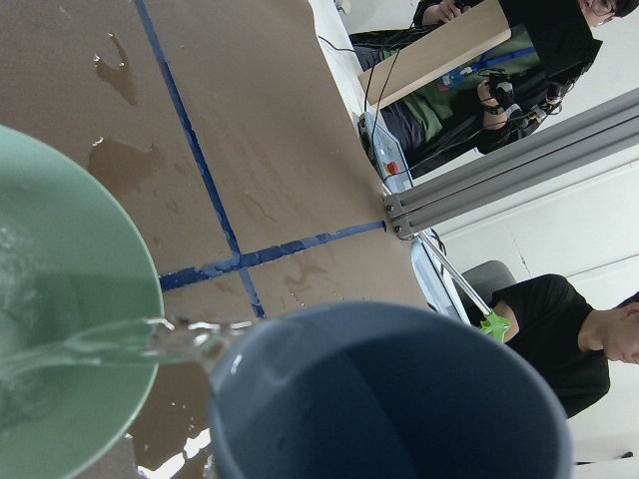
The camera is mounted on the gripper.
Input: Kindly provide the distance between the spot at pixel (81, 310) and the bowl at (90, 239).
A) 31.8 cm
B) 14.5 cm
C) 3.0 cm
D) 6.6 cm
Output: C
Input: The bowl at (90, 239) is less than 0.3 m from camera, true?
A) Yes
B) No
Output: A
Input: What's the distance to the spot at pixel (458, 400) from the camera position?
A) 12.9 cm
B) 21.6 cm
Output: A
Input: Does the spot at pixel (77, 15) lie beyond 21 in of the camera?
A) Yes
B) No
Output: B
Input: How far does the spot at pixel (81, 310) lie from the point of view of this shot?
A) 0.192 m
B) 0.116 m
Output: A
